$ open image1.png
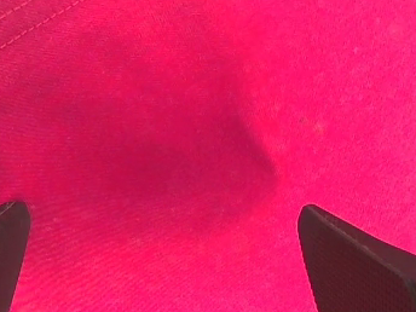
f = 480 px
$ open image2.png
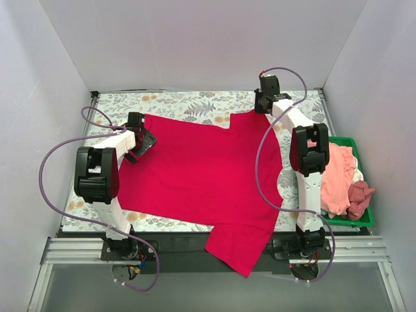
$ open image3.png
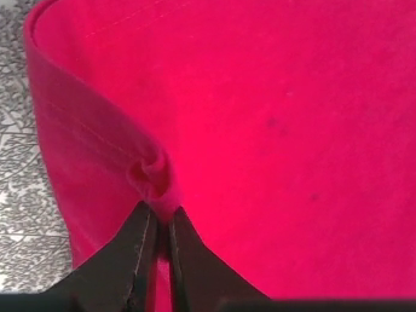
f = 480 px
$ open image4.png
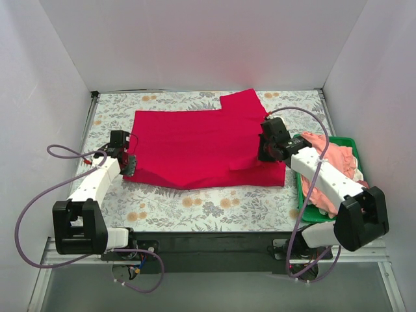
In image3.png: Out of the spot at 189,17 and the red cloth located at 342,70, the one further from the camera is the red cloth located at 342,70.
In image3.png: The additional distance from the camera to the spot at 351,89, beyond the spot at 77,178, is 2.2 inches.
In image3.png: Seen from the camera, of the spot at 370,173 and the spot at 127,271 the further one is the spot at 370,173.
